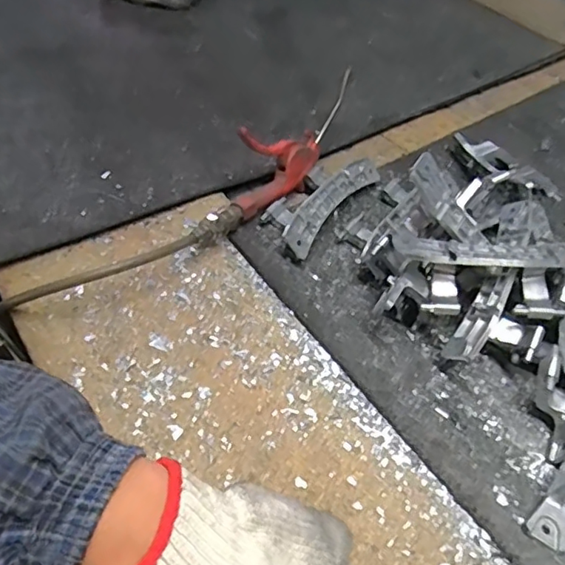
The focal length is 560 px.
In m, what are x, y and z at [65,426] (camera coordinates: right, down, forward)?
(-0.100, 0.066, 0.258)

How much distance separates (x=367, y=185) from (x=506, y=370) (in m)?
0.236

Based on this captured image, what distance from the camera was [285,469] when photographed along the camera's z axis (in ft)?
1.297

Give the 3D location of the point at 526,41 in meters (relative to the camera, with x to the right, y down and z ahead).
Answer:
(0.350, -0.346, 0.808)

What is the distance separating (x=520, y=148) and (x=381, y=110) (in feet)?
0.556

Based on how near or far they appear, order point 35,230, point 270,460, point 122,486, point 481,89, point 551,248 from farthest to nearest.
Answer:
point 481,89 → point 35,230 → point 551,248 → point 270,460 → point 122,486

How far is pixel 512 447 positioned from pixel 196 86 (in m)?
0.534

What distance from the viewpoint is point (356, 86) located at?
0.717 metres

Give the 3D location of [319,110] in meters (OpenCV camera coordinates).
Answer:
(0.044, -0.207, 0.676)

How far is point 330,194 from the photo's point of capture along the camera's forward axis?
550 millimetres

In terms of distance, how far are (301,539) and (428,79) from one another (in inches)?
25.32

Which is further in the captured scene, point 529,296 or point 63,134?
point 63,134

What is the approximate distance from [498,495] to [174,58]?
2.058 ft

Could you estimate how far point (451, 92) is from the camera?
731 millimetres

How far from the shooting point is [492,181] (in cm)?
51.4

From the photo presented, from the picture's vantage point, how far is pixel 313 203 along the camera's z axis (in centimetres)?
53.5

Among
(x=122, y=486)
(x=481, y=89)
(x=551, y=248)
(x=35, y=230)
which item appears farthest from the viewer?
(x=481, y=89)

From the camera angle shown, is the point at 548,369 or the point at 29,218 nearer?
the point at 548,369

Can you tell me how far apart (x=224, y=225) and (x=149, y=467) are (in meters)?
0.289

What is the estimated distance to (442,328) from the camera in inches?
19.31

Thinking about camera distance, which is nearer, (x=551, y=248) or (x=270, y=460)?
(x=270, y=460)

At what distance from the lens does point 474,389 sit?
17.78 inches

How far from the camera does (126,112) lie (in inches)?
25.31
